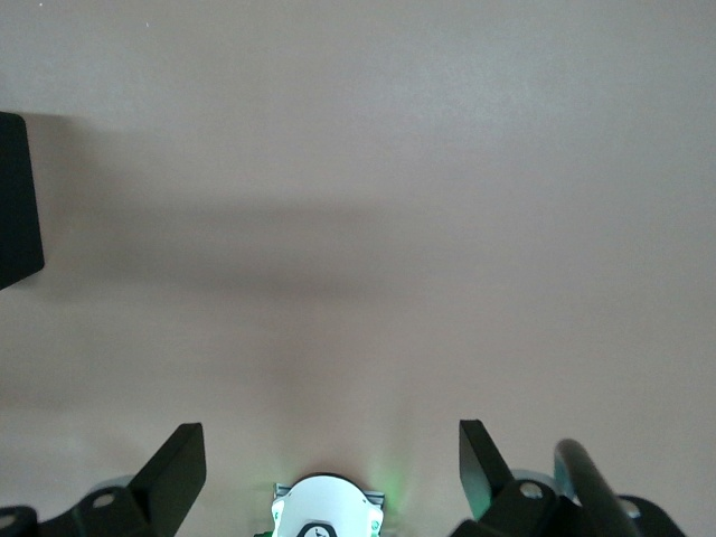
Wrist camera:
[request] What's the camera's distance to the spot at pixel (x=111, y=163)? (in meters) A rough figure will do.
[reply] 0.59 metres.
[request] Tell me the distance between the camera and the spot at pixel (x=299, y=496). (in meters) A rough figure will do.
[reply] 0.70 metres.
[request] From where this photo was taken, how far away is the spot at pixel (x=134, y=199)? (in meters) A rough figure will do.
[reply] 0.61 metres.
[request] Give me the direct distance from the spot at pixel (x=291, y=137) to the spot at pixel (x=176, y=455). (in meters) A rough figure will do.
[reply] 0.50 metres.
